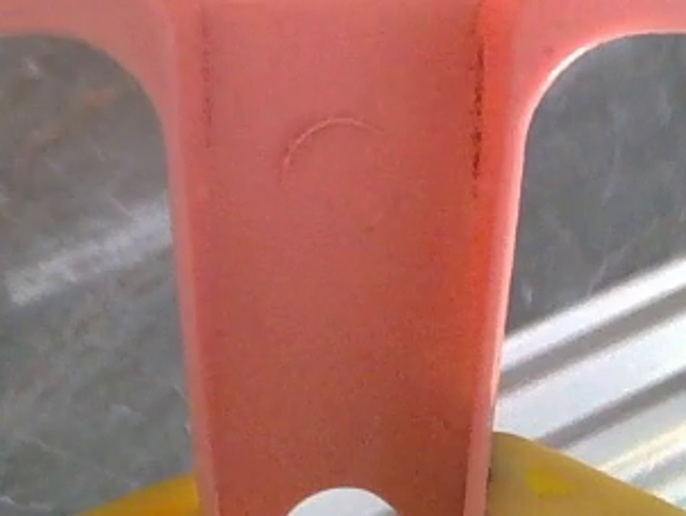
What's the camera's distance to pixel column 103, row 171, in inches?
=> About 8.6 inches.
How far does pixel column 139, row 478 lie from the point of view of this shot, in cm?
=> 25.7 centimetres, roughly.
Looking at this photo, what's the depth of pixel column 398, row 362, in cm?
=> It's about 7.4 centimetres away.
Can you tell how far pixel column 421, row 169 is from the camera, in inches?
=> Around 2.7 inches.
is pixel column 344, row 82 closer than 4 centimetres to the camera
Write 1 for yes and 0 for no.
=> 0
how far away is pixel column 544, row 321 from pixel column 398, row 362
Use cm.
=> The distance is about 20.6 centimetres.
